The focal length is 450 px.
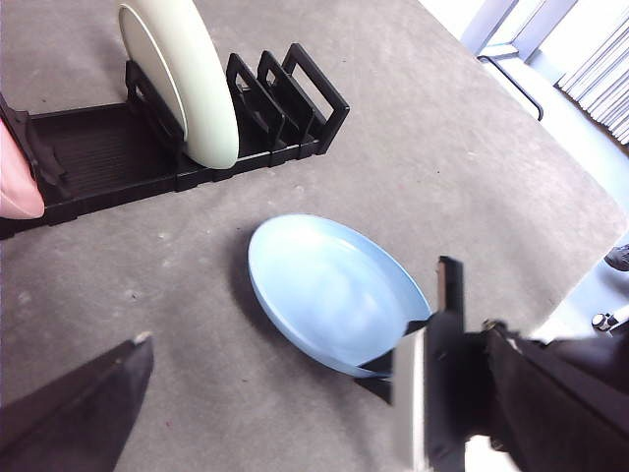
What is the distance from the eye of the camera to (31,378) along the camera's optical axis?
325 millimetres

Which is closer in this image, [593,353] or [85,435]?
[85,435]

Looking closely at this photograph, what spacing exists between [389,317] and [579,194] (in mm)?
552

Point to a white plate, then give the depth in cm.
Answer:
(182, 80), 34.7 cm

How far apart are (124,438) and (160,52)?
0.32 meters

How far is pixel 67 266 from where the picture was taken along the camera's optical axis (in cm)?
38.0

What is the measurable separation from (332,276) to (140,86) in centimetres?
27.3

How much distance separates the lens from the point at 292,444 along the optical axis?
1.212 ft

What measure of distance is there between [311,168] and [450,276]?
32.4 cm

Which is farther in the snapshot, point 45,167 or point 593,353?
point 45,167

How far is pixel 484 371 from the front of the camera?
0.26m

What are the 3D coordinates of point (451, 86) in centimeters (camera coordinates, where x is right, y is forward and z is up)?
(24.7, 85.4, 28.7)

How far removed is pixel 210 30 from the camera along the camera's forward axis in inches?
25.58

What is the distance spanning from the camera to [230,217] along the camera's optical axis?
0.48 m

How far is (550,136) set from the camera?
2.966 feet

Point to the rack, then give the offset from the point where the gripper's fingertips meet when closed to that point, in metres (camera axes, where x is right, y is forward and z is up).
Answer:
(99, 147), offset (-0.225, 0.330, 0.119)

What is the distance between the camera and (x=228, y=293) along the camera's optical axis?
424 mm

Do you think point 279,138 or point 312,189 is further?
point 312,189

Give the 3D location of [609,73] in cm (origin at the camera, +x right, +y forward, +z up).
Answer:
(195.0, 303.0, 110.7)
